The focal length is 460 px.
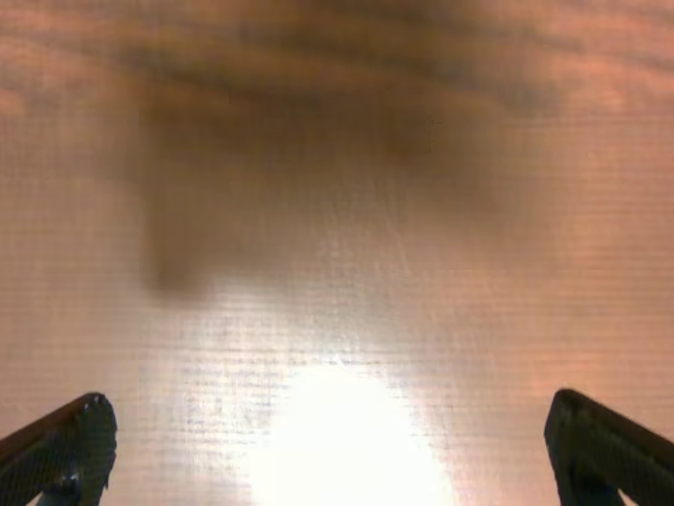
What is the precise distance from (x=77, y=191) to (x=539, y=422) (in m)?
0.153

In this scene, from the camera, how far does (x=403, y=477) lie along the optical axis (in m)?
0.179

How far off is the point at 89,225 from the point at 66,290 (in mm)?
25

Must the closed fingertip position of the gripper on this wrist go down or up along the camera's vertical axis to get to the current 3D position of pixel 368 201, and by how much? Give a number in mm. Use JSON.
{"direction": "up", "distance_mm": 52}

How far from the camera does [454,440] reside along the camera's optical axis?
17.9 centimetres

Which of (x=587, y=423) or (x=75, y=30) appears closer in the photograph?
(x=587, y=423)

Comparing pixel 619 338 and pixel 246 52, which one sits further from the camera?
pixel 619 338

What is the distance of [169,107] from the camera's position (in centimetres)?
15.2

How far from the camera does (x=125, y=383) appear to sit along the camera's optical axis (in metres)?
0.164

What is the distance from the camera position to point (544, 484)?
0.086 meters

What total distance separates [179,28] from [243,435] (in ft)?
0.478

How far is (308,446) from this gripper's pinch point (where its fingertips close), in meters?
0.088

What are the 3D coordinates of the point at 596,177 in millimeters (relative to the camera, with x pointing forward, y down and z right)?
(169, -27, 95)

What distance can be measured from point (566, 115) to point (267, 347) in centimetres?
13.6

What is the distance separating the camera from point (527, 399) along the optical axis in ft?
0.586

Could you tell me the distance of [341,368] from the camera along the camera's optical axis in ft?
0.559

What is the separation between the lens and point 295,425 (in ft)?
0.564

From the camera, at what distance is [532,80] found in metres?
0.162

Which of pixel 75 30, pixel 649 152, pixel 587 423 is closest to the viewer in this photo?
pixel 587 423

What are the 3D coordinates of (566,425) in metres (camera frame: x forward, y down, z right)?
(0.080, 0.030, 0.040)

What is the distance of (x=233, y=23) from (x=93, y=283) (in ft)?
0.334

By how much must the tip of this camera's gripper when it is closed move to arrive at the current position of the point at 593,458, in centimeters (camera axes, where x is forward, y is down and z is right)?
(-2.4, -0.2, 4.4)

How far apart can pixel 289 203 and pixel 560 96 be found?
103 millimetres

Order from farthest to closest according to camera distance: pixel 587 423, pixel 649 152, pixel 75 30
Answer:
pixel 649 152 → pixel 75 30 → pixel 587 423

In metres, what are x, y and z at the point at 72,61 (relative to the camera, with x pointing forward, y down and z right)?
(0.147, -0.064, -0.088)

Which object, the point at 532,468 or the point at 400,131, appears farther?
the point at 532,468

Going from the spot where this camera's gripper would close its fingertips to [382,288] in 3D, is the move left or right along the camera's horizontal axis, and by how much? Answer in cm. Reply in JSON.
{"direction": "right", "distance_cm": 2.1}
